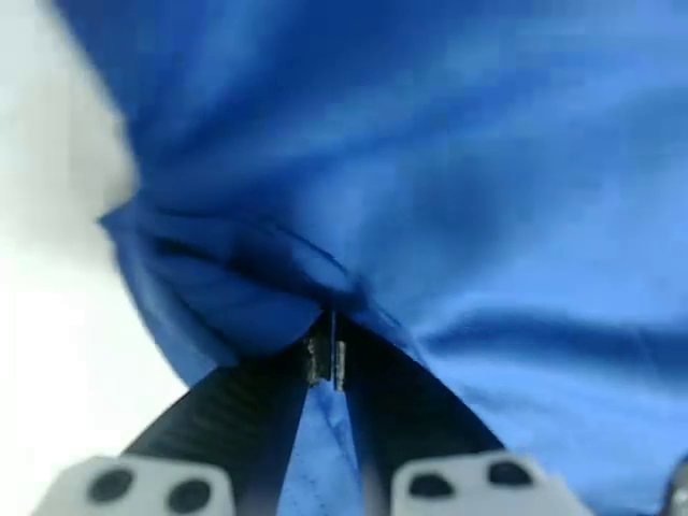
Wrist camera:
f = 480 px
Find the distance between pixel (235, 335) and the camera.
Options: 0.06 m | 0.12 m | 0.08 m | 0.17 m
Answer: 0.12 m
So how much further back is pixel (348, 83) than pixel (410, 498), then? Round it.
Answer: 0.02 m
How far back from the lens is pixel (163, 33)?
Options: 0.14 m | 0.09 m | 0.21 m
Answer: 0.09 m
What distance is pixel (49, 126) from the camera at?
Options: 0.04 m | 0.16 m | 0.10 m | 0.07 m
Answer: 0.10 m
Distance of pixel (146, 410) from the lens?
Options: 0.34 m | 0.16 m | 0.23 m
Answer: 0.16 m
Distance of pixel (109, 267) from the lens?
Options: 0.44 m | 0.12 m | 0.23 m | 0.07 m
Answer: 0.12 m
